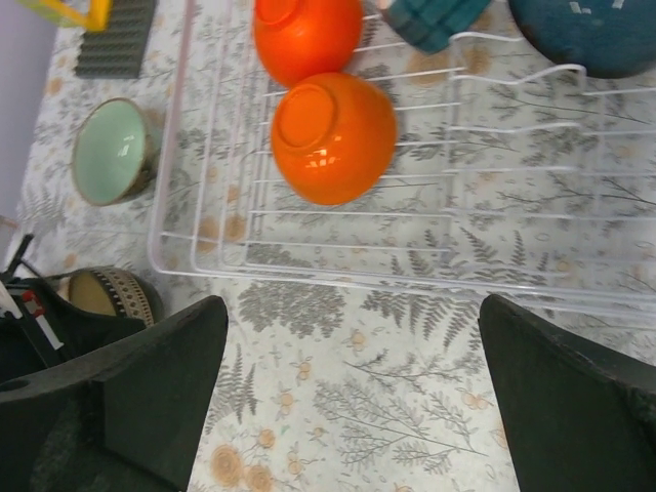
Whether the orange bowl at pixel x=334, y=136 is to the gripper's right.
No
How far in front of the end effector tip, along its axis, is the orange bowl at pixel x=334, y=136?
Approx. 20.4 cm
